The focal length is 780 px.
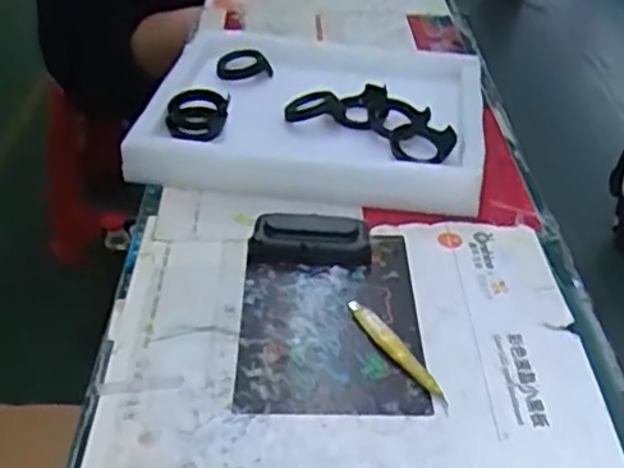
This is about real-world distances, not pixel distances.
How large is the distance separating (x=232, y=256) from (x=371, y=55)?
399 millimetres

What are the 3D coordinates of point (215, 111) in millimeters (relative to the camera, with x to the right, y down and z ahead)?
(-105, -133, 848)

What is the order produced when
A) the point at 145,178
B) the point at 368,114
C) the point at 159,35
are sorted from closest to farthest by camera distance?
the point at 145,178 < the point at 368,114 < the point at 159,35

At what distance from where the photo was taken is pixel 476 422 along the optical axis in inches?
21.83

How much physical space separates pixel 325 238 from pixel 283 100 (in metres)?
0.241

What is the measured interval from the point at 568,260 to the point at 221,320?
31.6 centimetres

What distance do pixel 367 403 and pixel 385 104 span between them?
40.6 centimetres

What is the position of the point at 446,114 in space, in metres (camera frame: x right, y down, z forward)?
(0.146, -0.129, 0.835)

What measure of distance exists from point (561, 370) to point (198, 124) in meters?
0.458

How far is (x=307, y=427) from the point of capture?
55.1 centimetres

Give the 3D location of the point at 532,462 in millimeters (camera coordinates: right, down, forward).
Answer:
(151, 156, 528)

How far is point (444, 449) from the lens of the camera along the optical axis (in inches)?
20.98

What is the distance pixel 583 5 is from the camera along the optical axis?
137.7 centimetres

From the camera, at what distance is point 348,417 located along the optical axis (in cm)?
56.0

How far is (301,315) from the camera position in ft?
2.122

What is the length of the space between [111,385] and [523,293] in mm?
346

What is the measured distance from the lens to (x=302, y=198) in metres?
0.786

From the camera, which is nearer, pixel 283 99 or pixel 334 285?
pixel 334 285

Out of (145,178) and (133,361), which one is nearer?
(133,361)

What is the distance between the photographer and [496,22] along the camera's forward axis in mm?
1239

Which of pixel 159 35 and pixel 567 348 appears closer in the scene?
pixel 567 348

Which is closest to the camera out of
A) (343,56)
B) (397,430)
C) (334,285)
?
(397,430)

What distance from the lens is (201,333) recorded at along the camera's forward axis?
0.625 meters
